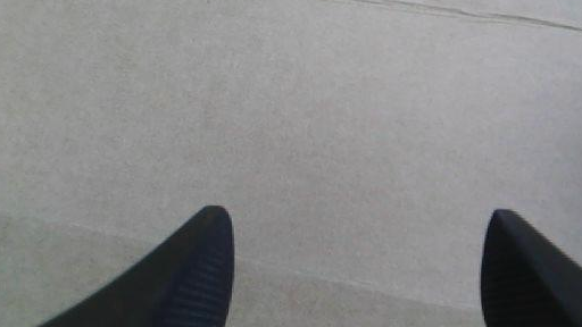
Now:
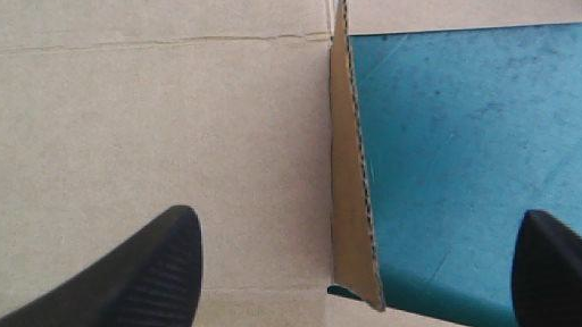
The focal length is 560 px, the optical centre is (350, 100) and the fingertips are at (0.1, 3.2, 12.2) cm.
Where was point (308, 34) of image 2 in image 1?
out of view
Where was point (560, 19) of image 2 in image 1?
out of view
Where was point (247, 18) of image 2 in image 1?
[576, 5]
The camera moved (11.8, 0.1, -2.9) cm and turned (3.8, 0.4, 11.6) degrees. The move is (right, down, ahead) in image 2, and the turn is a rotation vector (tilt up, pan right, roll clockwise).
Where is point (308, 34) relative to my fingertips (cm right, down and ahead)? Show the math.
Match in image 1: out of view, so can't triangulate
Estimated depth ≈ 23.3 cm
Right of the camera = (x − centre x) × depth ÷ focal length = (308 − 350) × 23.3 ÷ 560 = -1.7 cm
Down from the camera = (y − centre y) × depth ÷ focal length = (34 − 100) × 23.3 ÷ 560 = -2.7 cm
Offset = (right, down, depth) − fingertips = (-1.7, -2.7, 23.3) − (0.1, 3.2, 12.2) = (-1.8, -5.9, 11.1) cm
Would the fingertips close on that exact spot? no
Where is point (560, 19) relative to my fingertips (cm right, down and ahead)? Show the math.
Match in image 1: out of view, so can't triangulate
Estimated depth ≈ 22.5 cm
Right of the camera = (x − centre x) × depth ÷ focal length = (560 − 350) × 22.5 ÷ 560 = 8.4 cm
Down from the camera = (y − centre y) × depth ÷ focal length = (19 − 100) × 22.5 ÷ 560 = -3.3 cm
Offset = (right, down, depth) − fingertips = (8.4, -3.3, 22.5) − (0.1, 3.2, 12.2) = (8.3, -6.5, 10.3) cm
Would the fingertips close on that exact spot? no
